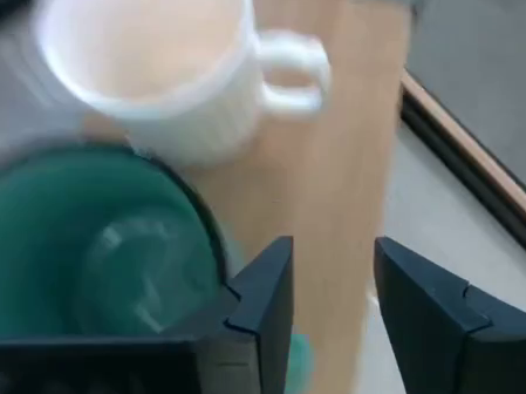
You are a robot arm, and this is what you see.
Q: In the camera's view, shifting the gripper which way, left or right, would widen the sideways gap to the white mug?
(1) right (2) left
A: 1
Q: In pixel coordinates where y counts downward from the top row, which of the handle or the white mug has the smaller y value?
(1) the handle (2) the white mug
A: 1
Q: Which side edge of the image does the white mug manage to be nearer to than the handle, left or right?
(1) left (2) right
A: 1
